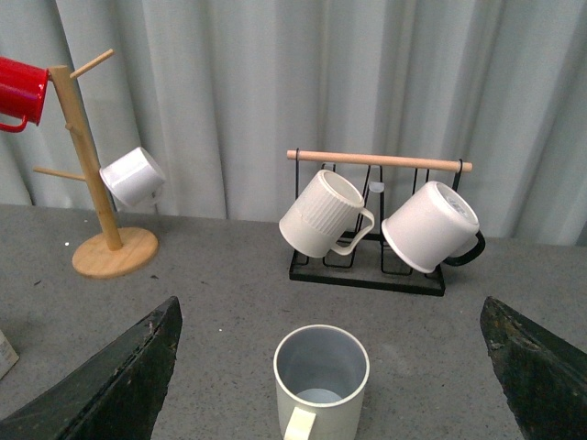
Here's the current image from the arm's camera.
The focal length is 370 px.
1. A bar sliding in from the left side of the image would reach which one last, the smooth mug at (431, 225) or the ribbed mug at (321, 213)?
the smooth mug
2. Which half of the photo could you skip when looking for the smooth mug at (431, 225), right or left?
left
